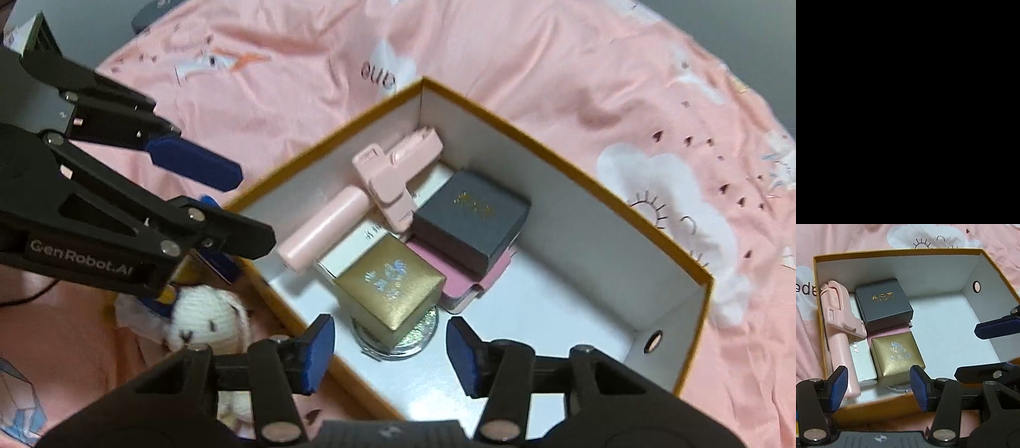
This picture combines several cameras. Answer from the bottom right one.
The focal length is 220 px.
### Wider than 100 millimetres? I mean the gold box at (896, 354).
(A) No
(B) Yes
(A)

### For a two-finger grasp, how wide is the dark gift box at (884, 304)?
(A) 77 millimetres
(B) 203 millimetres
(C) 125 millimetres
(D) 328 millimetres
(A)

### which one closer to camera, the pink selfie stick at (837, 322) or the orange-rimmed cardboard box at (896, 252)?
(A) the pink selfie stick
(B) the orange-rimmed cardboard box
(A)

